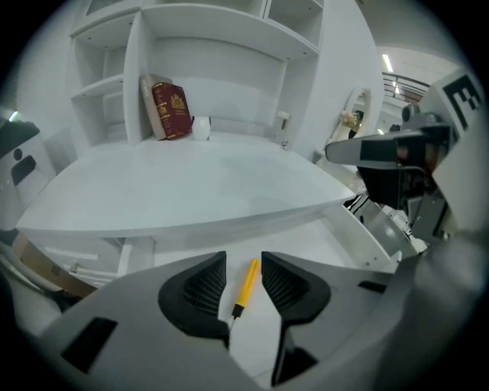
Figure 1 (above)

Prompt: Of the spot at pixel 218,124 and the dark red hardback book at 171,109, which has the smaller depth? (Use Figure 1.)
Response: dark red hardback book at 171,109

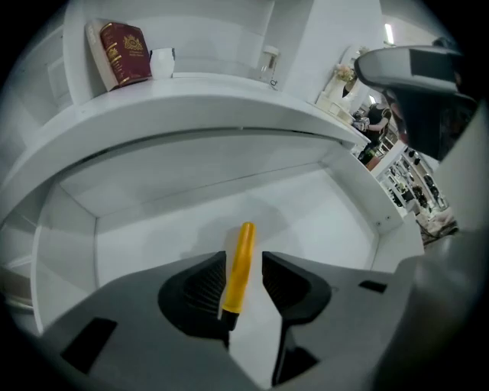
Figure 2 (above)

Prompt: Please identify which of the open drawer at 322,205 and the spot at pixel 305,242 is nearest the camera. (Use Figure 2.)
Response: spot at pixel 305,242

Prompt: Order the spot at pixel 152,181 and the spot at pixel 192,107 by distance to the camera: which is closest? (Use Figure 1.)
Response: spot at pixel 152,181

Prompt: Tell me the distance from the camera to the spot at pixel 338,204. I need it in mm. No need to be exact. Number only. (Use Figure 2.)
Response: 213

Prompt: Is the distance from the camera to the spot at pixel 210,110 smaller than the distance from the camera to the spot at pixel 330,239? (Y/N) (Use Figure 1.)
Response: N

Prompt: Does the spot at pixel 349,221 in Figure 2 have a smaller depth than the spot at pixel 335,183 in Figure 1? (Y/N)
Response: Y

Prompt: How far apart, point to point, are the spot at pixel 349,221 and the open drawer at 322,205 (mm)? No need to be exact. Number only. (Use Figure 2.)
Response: 77

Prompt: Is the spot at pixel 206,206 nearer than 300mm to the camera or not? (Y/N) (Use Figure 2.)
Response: Y

